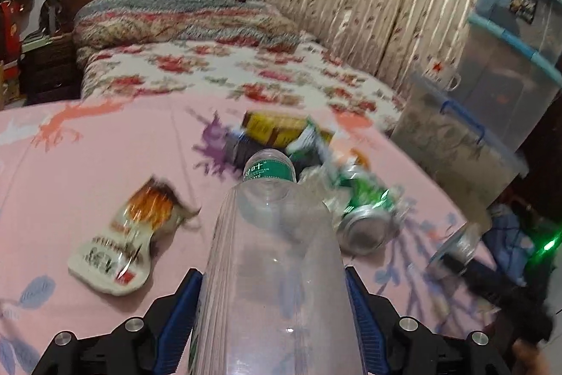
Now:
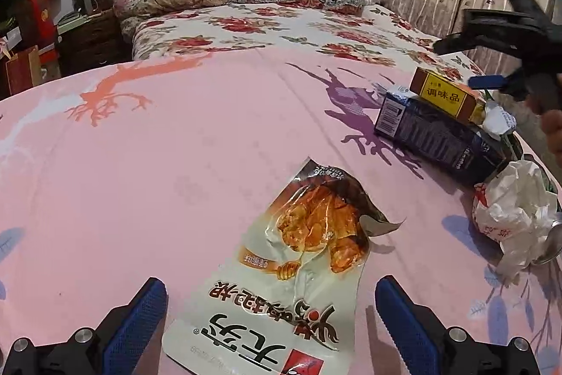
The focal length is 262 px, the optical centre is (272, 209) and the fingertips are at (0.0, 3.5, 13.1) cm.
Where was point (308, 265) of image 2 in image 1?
[136, 228]
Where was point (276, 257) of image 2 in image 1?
[126, 224]
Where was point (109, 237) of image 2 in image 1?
[50, 216]
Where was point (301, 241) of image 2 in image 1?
[137, 217]
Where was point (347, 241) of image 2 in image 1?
[164, 218]
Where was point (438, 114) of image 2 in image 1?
[258, 143]
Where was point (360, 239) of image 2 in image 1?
[172, 218]
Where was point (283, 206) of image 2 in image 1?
[134, 199]
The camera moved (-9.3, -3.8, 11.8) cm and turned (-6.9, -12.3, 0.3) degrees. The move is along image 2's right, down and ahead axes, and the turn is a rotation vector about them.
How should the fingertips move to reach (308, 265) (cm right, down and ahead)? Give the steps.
Match in image 1: (136, 228)
Lens distortion: too large to triangulate
Depth ≈ 12.8 cm
Right of the camera = (x − centre x) × depth / focal length = (308 − 272) × 12.8 / 262 = 1.8 cm
Down from the camera = (y − centre y) × depth / focal length = (265 − 209) × 12.8 / 262 = 2.7 cm
From the fingertips = (right, down, depth) − fingertips = (1.8, 2.7, 12.8) − (0.0, 3.5, 13.1) = (1.8, -0.8, -0.3) cm
Between the fingers? yes
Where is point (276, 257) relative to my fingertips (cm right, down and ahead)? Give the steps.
Match in image 1: (126, 224)
Lens distortion: too large to triangulate
Depth ≈ 13.2 cm
Right of the camera = (x − centre x) × depth / focal length = (276 − 272) × 13.2 / 262 = 0.2 cm
Down from the camera = (y − centre y) × depth / focal length = (257 − 209) × 13.2 / 262 = 2.4 cm
From the fingertips = (right, down, depth) − fingertips = (0.2, 2.4, 13.2) − (0.0, 3.5, 13.1) = (0.2, -1.1, 0.1) cm
Between the fingers? yes
